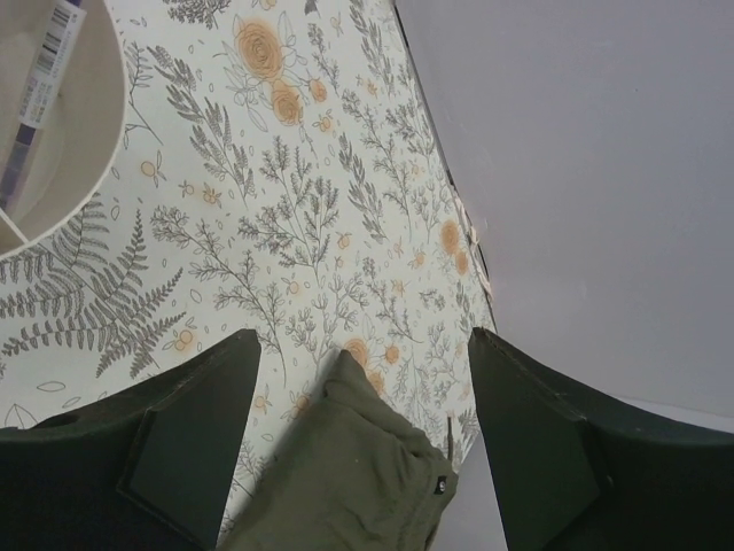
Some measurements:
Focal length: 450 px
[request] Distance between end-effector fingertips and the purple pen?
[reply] approx. 0.150 meters
